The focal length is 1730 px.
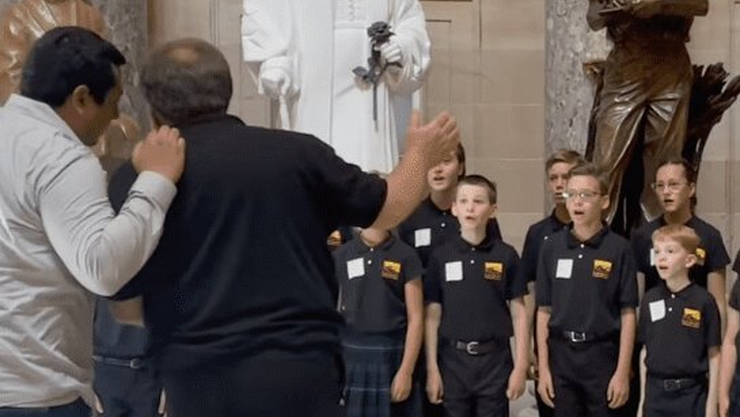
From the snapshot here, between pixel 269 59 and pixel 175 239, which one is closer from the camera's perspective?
pixel 175 239

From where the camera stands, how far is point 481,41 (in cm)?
1166

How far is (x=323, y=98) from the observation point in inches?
333

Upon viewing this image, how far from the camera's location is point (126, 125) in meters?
7.22

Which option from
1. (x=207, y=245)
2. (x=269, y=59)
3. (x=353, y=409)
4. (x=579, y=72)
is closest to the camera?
(x=207, y=245)

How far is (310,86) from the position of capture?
8.45m

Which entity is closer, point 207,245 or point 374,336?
point 207,245

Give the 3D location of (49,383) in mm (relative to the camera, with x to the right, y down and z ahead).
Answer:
(-704, 385, 3884)

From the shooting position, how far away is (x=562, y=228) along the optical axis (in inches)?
264

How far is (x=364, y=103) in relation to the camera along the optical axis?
8.44 meters

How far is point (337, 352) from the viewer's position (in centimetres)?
390

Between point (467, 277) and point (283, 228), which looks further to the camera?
point (467, 277)

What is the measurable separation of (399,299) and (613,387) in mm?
841

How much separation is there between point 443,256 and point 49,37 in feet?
8.93

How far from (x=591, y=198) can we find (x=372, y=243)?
2.67ft

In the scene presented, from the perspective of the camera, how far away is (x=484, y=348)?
641 centimetres

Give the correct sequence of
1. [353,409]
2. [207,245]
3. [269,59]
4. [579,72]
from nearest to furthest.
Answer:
[207,245] → [353,409] → [269,59] → [579,72]

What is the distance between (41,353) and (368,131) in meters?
4.68

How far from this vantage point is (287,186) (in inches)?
149

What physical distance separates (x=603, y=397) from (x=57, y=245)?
3.04 metres

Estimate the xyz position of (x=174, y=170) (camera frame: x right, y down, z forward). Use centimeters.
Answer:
(-42, -8, 376)

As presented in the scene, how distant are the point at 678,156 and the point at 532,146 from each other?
151 inches

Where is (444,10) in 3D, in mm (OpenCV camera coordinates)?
(503, -1337, 11646)
